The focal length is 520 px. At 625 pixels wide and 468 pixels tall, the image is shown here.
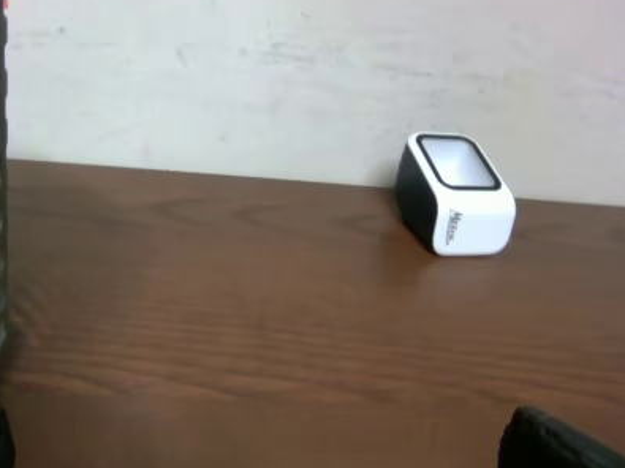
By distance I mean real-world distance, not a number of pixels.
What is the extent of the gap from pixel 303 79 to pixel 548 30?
0.270 metres

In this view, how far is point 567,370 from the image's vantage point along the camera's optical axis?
40.0 cm

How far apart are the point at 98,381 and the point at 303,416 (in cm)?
12.8

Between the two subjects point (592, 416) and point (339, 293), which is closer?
point (592, 416)

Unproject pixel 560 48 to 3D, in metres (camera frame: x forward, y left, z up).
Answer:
(0.602, -0.270, 0.203)

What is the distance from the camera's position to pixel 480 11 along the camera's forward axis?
0.569 meters

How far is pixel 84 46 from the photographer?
0.510m

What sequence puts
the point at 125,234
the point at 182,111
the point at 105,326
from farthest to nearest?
the point at 182,111 → the point at 125,234 → the point at 105,326

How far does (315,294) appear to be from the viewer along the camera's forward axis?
0.425 meters

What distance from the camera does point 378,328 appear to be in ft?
1.322

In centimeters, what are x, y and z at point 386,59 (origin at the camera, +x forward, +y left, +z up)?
(57.4, -7.8, 18.8)

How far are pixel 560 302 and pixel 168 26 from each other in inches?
18.09

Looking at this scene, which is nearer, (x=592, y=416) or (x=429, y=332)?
(x=592, y=416)

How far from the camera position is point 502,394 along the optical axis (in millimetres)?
364

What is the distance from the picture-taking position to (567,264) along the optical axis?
0.550 meters

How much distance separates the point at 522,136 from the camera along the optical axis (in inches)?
25.51

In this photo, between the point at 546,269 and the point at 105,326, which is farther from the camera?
the point at 546,269

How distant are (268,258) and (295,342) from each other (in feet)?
0.364

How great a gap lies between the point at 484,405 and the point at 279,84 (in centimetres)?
38.1

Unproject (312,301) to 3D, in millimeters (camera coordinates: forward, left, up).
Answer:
(416, 1, -54)

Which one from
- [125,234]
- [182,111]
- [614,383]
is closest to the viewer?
[614,383]

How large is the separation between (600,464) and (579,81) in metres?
0.645

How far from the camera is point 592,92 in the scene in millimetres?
636
